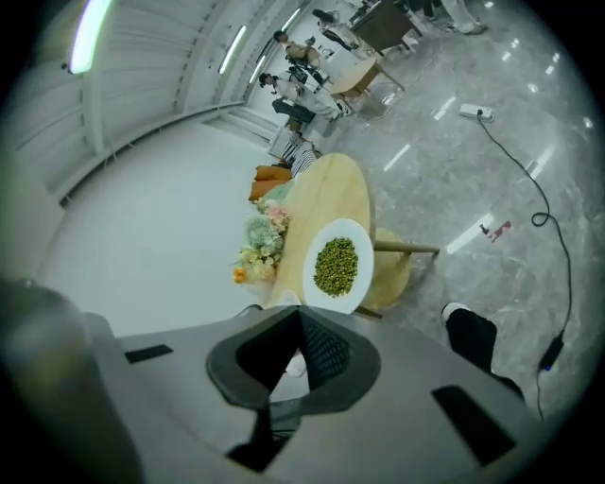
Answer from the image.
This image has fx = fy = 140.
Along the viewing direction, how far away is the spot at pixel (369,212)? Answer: about 18.5 cm
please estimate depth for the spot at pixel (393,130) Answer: about 95.2 cm
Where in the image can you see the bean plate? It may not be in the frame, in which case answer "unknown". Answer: (337,266)
